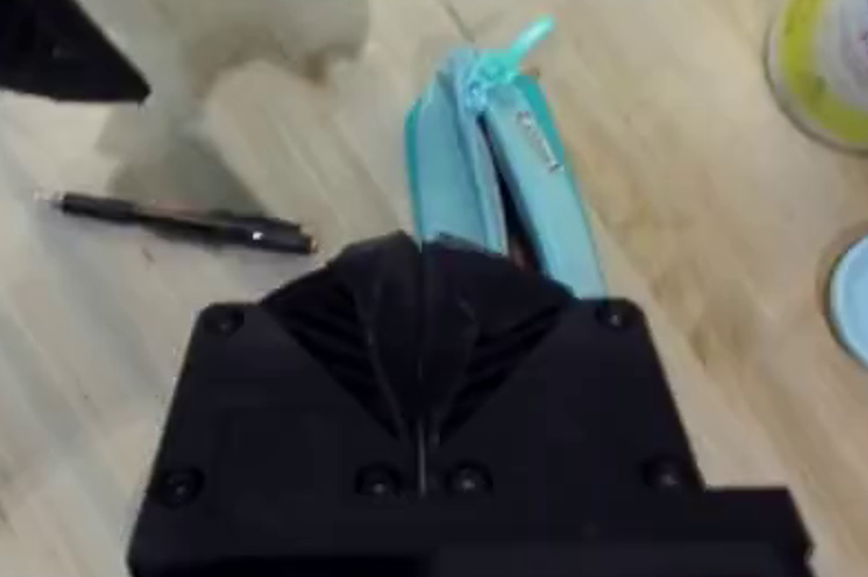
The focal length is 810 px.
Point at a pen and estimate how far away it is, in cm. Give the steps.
Location: (274, 234)
Endpoints: (55, 206), (315, 240)
Apparent span = sqrt((315 - 55)^2 + (240 - 206)^2) = 262 px
True span ≈ 13.2 cm
Depth = focal length * true span / apparent span = 810 * 13.2 / 262 = 40.8 cm
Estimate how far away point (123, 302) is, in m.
0.42
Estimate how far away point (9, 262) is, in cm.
41.3
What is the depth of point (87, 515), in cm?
39.9
